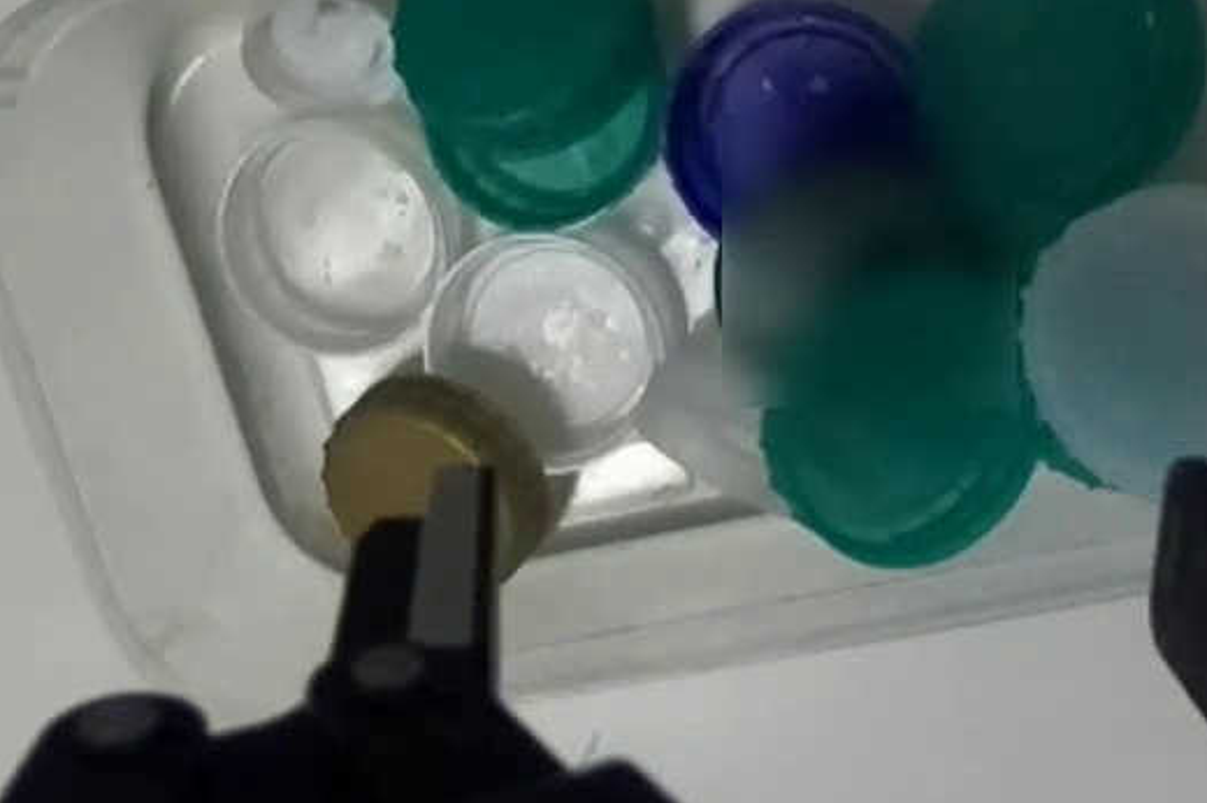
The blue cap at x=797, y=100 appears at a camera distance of 23.3 centimeters.
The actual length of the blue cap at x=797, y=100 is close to 3.8 centimeters.
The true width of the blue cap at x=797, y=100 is 2.6 centimeters.
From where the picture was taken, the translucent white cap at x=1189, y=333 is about 19.3 centimeters away.
